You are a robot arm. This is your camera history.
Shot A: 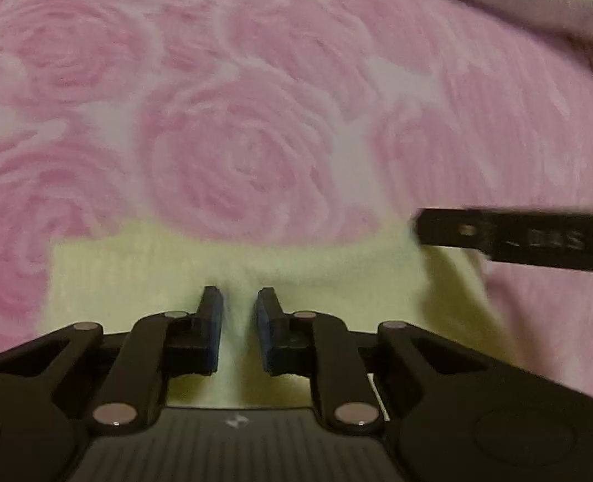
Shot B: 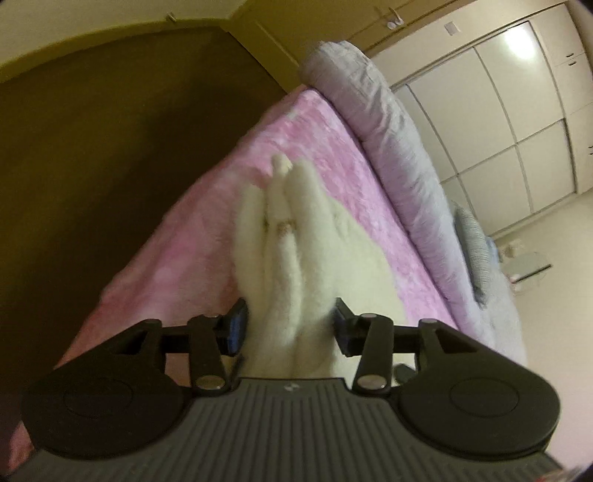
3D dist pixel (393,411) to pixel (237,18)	225.7 centimetres
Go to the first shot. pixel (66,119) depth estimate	20.9 centimetres
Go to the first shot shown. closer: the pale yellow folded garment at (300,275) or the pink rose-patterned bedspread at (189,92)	The pale yellow folded garment
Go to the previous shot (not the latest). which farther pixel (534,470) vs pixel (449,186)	Pixel (449,186)
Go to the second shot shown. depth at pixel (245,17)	151.0 centimetres
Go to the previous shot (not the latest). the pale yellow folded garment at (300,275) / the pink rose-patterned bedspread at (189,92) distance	13.9 centimetres
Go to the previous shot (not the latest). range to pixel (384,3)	38.9 centimetres
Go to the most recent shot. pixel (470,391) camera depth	5.0 centimetres
